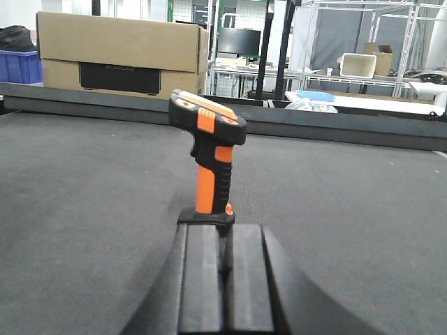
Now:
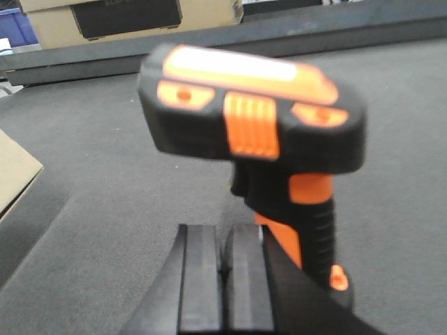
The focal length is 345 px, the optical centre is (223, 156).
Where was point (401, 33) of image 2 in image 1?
[301, 131]
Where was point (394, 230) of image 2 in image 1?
[264, 211]
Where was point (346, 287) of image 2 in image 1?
[231, 214]
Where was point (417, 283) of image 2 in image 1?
[267, 227]
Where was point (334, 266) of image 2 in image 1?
[228, 202]
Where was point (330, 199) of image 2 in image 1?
[230, 163]
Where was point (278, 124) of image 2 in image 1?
[215, 120]
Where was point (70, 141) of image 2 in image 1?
[65, 148]
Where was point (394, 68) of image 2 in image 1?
[292, 150]
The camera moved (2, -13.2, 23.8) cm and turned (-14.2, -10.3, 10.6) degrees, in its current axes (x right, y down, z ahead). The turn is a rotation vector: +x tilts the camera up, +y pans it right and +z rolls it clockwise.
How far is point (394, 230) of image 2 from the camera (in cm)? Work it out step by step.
In image 1: (264, 211)
Lens distortion: small
Without the rotation = (264, 211) rotated by (14.2, 10.3, -10.6) degrees = (330, 111)
Disparity in y = 111 - 230 = -119 px
Pixels from centre = 111 - 156 = -45 px
Depth = (focal length * move down - pixels from centre * move ahead) / disparity = (345 * (-13.2) - (-45) * 23.8) / (-119) = (-4554 - (-1071)) / (-119) = -3483 / (-119) = 29.3 cm
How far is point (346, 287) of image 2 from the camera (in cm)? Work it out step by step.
In image 1: (231, 214)
Lens distortion: small
Without the rotation = (231, 214) rotated by (14.2, 10.3, -10.6) degrees = (296, 120)
Disparity in y = 120 - 287 = -167 px
Pixels from centre = 120 - 156 = -36 px
Depth = (focal length * move down - pixels from centre * move ahead) / disparity = (345 * (-13.2) - (-36) * 23.8) / (-167) = (-4554 - (-856.8)) / (-167) = -3697.2 / (-167) = 22.1 cm
